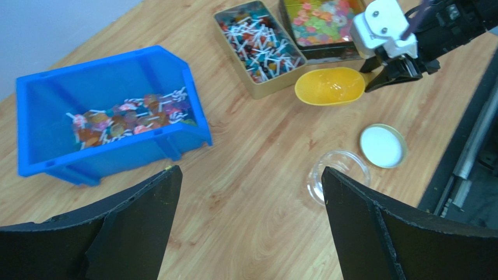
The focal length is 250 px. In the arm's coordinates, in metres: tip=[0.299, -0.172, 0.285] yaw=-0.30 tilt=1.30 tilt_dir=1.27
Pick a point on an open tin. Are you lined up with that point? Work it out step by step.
Open tin: at (274, 81)
Spot straight below the gripper: (249, 226)
Error right in the image ≈ 0.042 m
Error up in the image ≈ 0.246 m
Image right, in the arm's axes = (cos(yaw), sin(yaw)) = (cos(-0.30), sin(-0.30)) = (0.955, -0.296)
Image up, in the arm's axes = (-sin(yaw), cos(yaw)) = (0.296, 0.955)
Move = error right × image right + error up × image up = 0.042 × (0.955, -0.296) + 0.246 × (0.296, 0.955) = (0.113, 0.222) m
New position = tip + move = (0.299, -0.172) + (0.113, 0.222) = (0.412, 0.050) m
Length of the move = √(0.113² + 0.222²) = 0.249 m
Lined up (within 0.02 m)? 0.249 ≥ 0.02, so no
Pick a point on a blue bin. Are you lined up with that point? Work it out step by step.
Blue bin: at (105, 64)
Spot straight below the gripper: (249, 226)
Error right in the image ≈ -0.220 m
Error up in the image ≈ 0.214 m
Image right, in the arm's axes = (cos(yaw), sin(yaw)) = (cos(-0.30), sin(-0.30)) = (0.955, -0.296)
Image up, in the arm's axes = (-sin(yaw), cos(yaw)) = (0.296, 0.955)
Move = error right × image right + error up × image up = -0.220 × (0.955, -0.296) + 0.214 × (0.296, 0.955) = (-0.147, 0.269) m
New position = tip + move = (0.299, -0.172) + (-0.147, 0.269) = (0.152, 0.097) m
Length of the move = √((-0.147)² + 0.269²) = 0.307 m
Lined up (within 0.02 m)? 0.307 ≥ 0.02, so no
